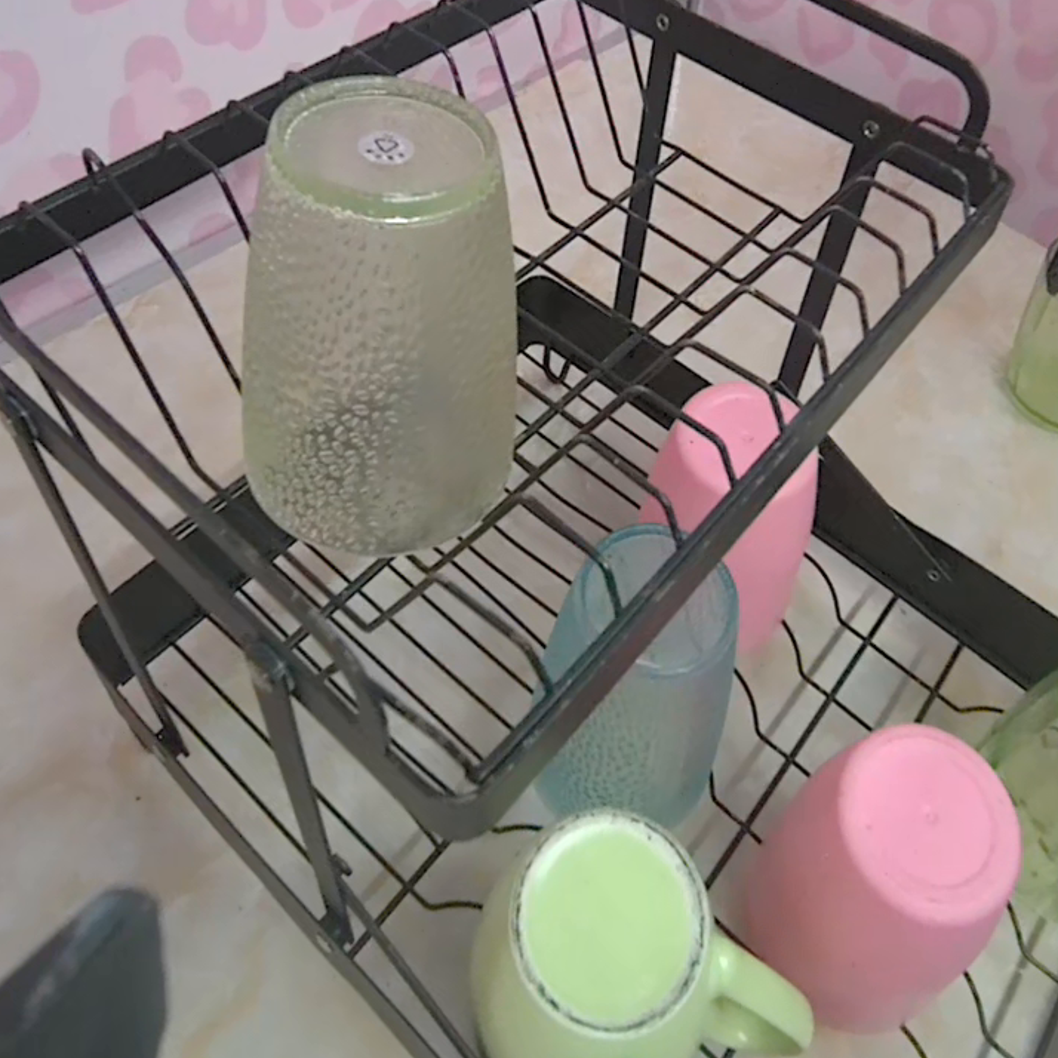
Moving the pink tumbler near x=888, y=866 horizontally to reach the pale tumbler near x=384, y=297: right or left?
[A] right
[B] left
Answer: B
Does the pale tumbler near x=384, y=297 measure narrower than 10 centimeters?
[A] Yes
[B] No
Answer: A
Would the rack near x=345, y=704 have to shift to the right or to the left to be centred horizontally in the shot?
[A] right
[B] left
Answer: A
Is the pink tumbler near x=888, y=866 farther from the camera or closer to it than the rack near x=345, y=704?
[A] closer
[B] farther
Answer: B
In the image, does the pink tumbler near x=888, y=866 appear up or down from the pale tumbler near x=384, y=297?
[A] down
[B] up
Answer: A
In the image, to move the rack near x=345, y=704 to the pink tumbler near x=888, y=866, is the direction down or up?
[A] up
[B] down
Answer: B
